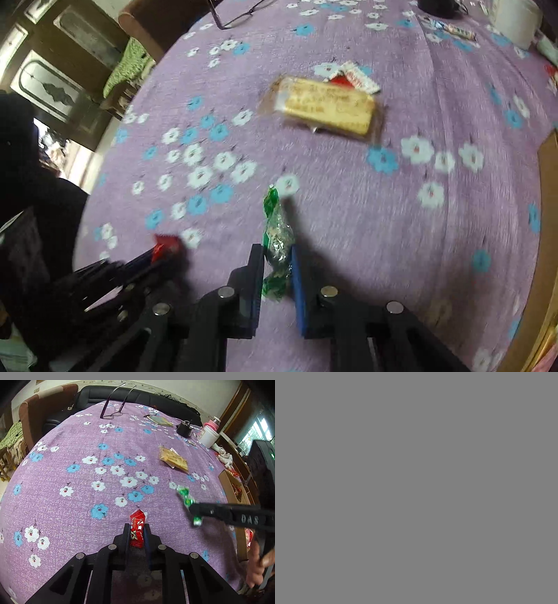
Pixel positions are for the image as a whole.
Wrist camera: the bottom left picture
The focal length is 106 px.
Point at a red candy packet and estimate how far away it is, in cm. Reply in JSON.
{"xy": [137, 526], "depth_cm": 11.0}
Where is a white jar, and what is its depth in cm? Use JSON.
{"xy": [208, 435], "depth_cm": 34.9}
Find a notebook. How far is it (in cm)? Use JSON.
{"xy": [161, 421], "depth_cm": 37.5}
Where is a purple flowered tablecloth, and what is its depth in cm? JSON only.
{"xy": [68, 476], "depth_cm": 13.9}
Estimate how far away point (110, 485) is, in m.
0.154
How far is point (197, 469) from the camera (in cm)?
26.0
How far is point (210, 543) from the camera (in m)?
0.155
